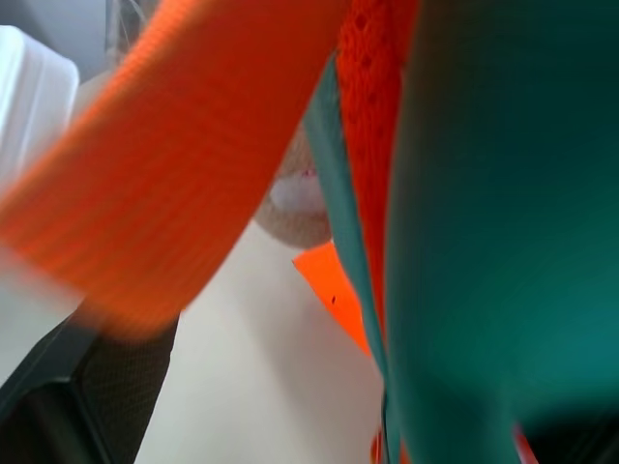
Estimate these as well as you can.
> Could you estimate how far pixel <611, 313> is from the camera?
2.2 inches
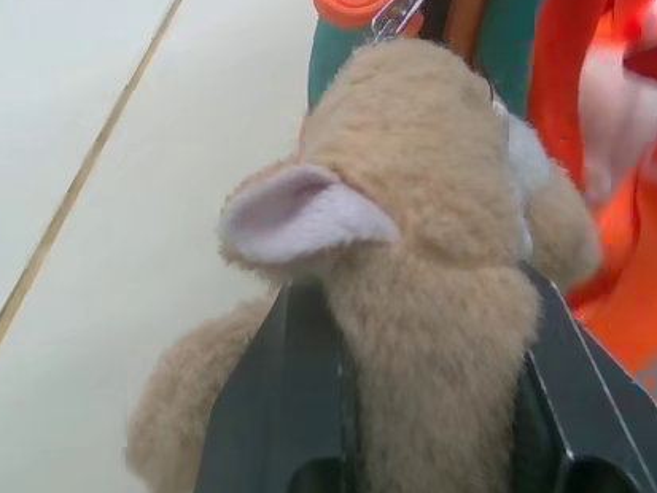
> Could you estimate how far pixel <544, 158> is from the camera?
4.4 inches
